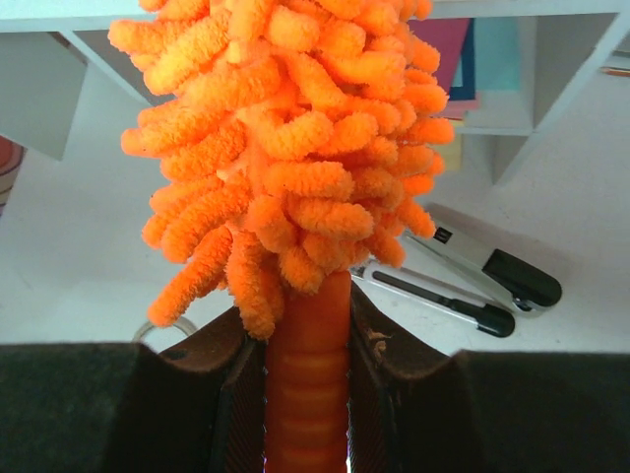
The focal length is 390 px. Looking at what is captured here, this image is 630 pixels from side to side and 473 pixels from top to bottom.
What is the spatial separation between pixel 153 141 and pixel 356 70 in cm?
4.9

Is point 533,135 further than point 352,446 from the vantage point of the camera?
Yes

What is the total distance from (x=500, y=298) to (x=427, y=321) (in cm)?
7.3

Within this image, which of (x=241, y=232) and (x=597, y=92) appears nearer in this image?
(x=241, y=232)

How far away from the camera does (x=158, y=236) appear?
0.10 m

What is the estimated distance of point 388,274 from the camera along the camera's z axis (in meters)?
0.40

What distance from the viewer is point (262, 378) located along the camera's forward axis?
9.9 centimetres

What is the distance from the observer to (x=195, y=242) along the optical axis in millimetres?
94

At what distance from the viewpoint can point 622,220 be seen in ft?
1.24

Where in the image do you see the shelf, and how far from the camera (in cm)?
(566, 50), 24.2 cm

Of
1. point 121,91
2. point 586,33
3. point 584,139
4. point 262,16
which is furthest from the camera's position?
point 121,91

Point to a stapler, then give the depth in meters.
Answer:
(492, 260), 0.346 meters

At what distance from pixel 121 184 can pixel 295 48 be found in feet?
1.60

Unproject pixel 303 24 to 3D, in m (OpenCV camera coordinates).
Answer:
(-0.002, -0.045, 0.081)

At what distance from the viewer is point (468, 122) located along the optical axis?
0.30 m

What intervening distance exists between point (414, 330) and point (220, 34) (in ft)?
1.17

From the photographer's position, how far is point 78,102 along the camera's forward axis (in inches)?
21.56

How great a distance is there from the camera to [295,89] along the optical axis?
92mm

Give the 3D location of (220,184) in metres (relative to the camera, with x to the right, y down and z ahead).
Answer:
(-0.024, -0.014, 0.099)
